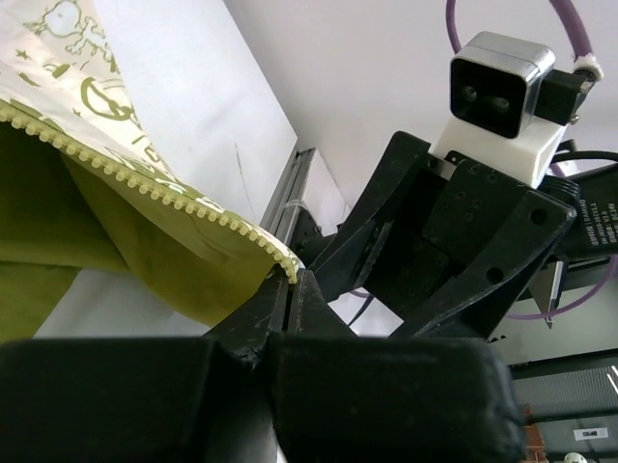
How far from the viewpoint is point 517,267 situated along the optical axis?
16.3cm

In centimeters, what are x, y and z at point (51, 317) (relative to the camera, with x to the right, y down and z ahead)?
(-14.5, 4.6, 21.1)

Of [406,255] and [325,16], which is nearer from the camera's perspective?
[406,255]

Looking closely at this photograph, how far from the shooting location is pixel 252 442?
0.217 ft

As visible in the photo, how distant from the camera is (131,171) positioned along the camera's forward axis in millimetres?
110

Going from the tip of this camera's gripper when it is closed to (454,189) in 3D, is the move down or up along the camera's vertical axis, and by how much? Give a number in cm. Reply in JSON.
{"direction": "up", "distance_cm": 4.1}

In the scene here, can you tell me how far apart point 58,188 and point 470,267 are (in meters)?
0.249

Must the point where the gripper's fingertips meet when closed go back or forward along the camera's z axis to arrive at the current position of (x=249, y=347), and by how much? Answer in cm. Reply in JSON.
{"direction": "back", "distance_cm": 7.6}

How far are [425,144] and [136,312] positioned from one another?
217 millimetres

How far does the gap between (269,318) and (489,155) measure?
0.160 metres

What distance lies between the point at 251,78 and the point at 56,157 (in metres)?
0.413

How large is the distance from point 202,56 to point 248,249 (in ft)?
1.343

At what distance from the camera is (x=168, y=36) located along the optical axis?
0.417m

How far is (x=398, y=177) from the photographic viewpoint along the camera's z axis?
206 millimetres

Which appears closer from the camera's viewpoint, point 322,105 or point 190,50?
point 190,50

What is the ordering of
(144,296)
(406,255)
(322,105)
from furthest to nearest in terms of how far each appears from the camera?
1. (322,105)
2. (144,296)
3. (406,255)

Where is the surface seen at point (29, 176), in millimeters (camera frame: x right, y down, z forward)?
(-170, -36, 228)

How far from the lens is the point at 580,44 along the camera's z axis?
184 mm

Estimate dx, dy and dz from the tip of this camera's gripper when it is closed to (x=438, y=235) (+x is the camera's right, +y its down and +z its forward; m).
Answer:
(0.077, -0.016, 0.057)

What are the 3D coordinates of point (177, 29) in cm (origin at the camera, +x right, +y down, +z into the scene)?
(-15.4, -24.1, 43.9)

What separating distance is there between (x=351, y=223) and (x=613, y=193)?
0.492ft

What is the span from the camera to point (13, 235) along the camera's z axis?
0.213m

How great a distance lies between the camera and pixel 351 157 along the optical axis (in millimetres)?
731

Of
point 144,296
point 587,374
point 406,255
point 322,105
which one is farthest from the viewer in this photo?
point 587,374

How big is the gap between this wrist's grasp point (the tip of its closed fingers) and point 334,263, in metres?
0.057

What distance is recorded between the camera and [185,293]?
228 millimetres

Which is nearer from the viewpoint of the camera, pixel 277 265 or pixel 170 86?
pixel 277 265
